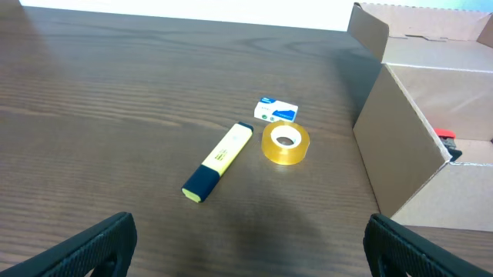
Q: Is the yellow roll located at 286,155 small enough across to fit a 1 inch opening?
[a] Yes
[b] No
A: b
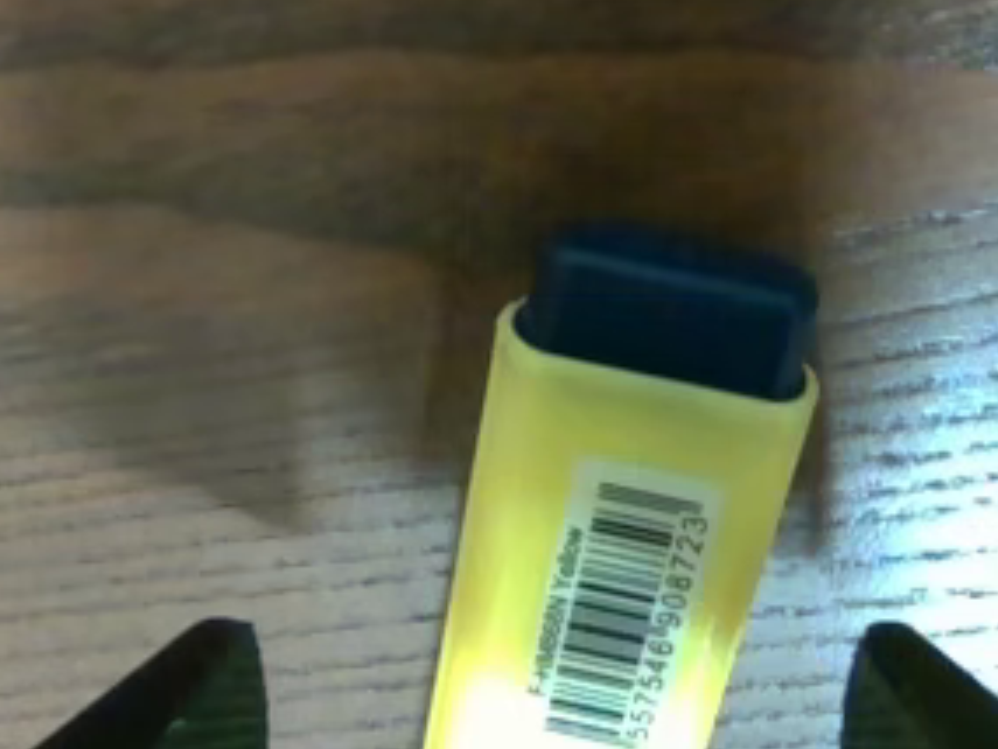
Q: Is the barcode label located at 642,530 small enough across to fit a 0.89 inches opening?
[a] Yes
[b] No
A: a
